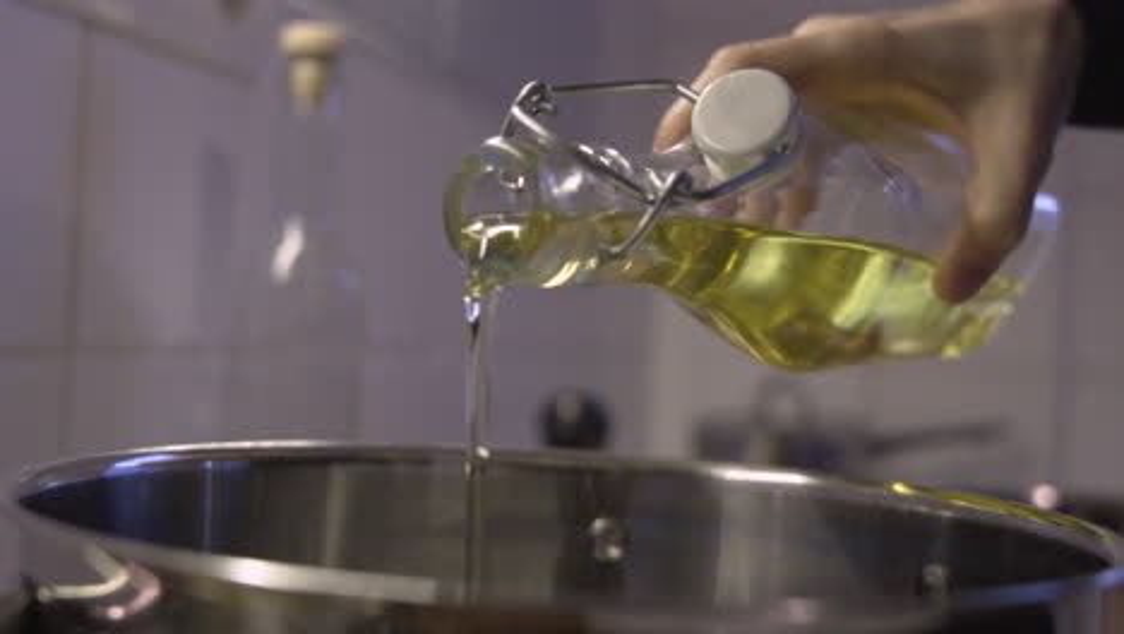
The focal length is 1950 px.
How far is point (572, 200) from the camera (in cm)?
50.6
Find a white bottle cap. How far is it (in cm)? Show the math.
Pixel: (743, 121)
Endpoints: (707, 164), (781, 80)
Size in the image = √((781 - 707)² + (164 - 80)²) = 112 px
Actual size ≈ 3.0 cm
Distance = focal length × actual size / size in the image = 1950 × 3.0 / 112 = 52.2 cm
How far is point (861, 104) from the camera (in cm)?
60.6
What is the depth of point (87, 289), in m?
0.692
